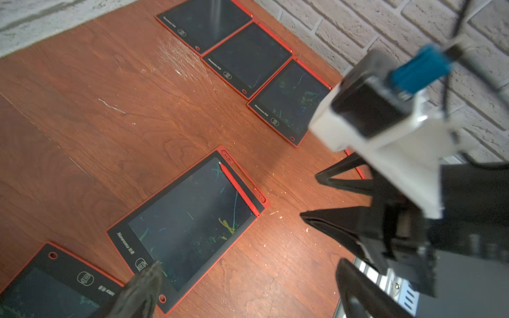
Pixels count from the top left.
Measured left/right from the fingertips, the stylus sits 0.024 m left.
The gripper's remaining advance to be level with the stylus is 0.211 m.
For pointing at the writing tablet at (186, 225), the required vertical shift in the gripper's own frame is down.
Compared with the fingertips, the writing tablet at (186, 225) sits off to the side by 0.103 m left.
